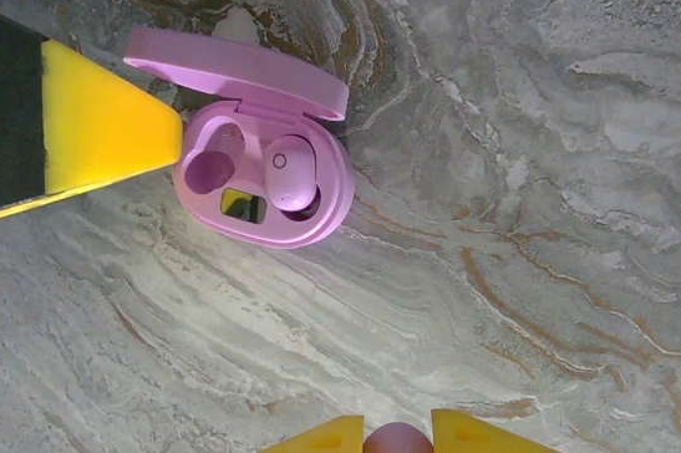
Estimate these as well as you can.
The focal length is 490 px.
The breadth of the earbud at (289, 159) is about 0.6 inches.
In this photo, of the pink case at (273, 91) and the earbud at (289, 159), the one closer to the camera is the pink case.
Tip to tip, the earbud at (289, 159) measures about 0.8 inches.
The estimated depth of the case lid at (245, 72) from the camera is 4.3 inches.
